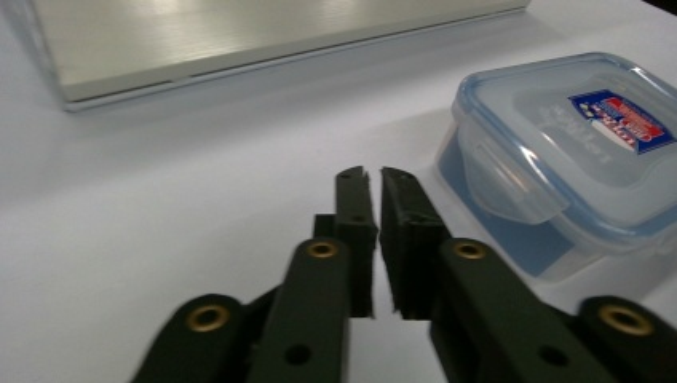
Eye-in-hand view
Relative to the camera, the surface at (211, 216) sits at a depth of 148 mm.
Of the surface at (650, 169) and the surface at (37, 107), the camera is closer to the surface at (650, 169).
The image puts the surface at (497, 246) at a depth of 160 mm.
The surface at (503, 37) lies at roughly 297 mm from the camera.
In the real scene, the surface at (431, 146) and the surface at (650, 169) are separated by 95 mm, point to point.
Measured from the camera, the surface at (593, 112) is 153 mm away.
